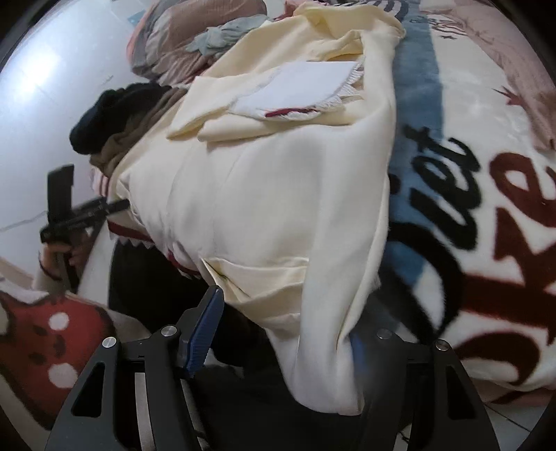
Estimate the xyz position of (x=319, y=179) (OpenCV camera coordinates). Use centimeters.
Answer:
(2.3, -2.8, 10.3)

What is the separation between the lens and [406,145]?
100mm

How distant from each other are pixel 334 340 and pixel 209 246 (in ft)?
0.38

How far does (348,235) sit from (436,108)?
0.13m

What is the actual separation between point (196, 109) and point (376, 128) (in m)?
0.23

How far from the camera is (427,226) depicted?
8.0 centimetres

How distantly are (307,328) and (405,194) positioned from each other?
79mm

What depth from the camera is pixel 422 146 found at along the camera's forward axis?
95 mm

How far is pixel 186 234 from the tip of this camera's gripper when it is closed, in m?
0.10

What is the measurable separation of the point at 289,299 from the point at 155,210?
186 mm

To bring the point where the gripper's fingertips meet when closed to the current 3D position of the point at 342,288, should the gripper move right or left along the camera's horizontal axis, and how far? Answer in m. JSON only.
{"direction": "right", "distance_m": 0.027}

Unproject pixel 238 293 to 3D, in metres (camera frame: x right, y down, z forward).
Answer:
(-0.021, 0.035, 0.127)

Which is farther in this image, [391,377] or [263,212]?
[263,212]

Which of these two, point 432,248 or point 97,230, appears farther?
point 97,230

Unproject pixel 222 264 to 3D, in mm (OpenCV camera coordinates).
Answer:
(-34, 18, 142)

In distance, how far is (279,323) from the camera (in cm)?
11.2

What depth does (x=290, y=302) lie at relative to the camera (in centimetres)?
10.9

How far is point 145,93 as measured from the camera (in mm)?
332

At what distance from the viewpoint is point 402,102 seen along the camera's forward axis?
11.7cm

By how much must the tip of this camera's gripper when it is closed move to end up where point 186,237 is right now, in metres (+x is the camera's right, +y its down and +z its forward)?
(-0.079, -0.036, 0.053)

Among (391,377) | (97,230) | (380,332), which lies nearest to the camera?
(391,377)

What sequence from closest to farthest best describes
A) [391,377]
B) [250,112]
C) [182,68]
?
[391,377]
[250,112]
[182,68]

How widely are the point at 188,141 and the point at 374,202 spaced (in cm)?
21.2

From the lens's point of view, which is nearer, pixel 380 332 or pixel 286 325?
pixel 380 332

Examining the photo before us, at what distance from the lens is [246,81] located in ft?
0.72

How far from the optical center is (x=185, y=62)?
51.1 centimetres

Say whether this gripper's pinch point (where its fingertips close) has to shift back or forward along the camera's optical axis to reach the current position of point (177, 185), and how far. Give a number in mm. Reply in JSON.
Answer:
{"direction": "forward", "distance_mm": 60}
